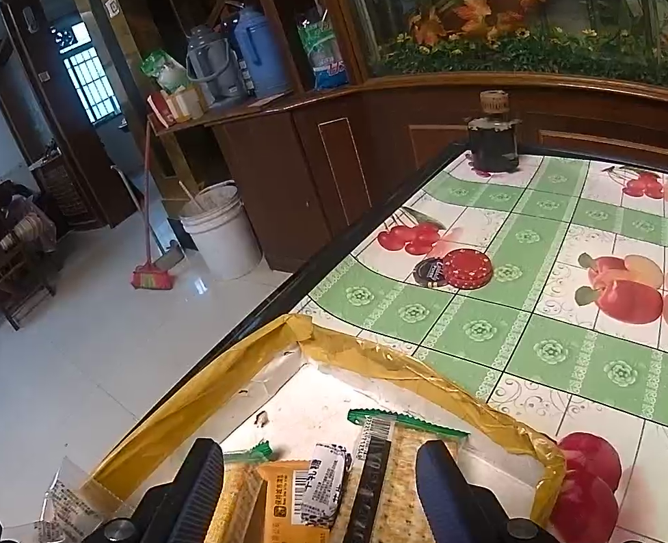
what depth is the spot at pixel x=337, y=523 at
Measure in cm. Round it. approx. 14 cm
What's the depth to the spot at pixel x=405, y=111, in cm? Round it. approx. 124 cm
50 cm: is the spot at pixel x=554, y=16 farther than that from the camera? yes
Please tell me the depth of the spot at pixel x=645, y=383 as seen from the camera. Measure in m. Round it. approx. 0.20 m
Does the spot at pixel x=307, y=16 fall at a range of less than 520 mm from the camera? no
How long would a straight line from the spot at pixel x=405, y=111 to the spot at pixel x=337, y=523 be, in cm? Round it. approx. 127 cm
